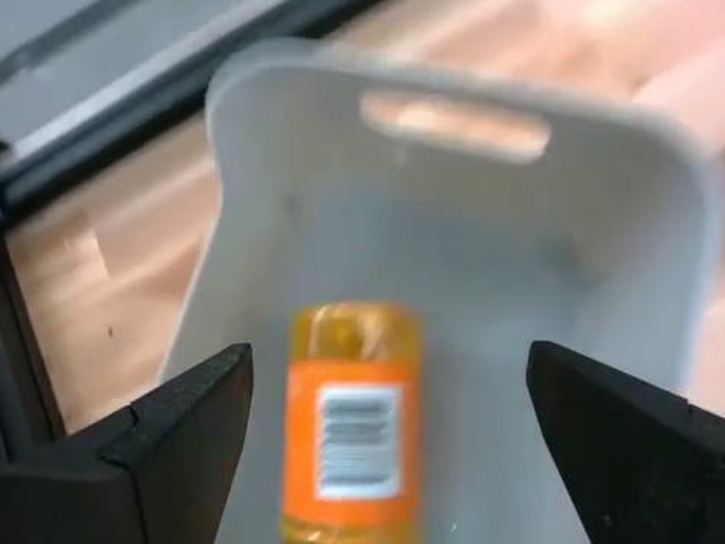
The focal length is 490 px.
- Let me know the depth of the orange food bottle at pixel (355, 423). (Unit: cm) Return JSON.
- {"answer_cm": 14.3}
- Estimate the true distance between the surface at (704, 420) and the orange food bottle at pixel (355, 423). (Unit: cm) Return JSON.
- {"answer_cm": 9.1}
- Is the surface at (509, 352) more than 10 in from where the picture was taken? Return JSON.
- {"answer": false}
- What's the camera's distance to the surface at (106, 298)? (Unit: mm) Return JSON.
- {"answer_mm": 230}
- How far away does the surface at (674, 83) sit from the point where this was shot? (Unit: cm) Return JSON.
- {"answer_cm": 20.5}
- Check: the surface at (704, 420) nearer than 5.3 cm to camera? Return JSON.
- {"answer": false}
